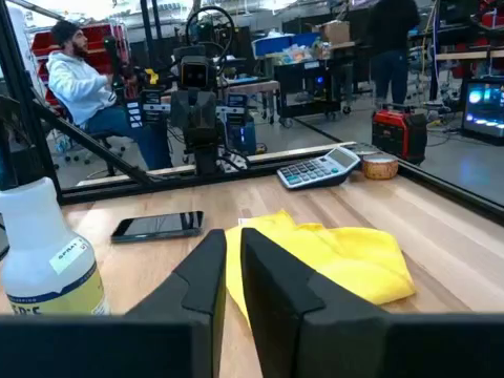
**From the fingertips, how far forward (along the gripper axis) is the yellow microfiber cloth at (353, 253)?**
approx. 0.261 m

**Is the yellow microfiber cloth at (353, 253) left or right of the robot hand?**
right

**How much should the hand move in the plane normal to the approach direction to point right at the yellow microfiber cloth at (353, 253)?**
right 0.168 m / down 0.160 m

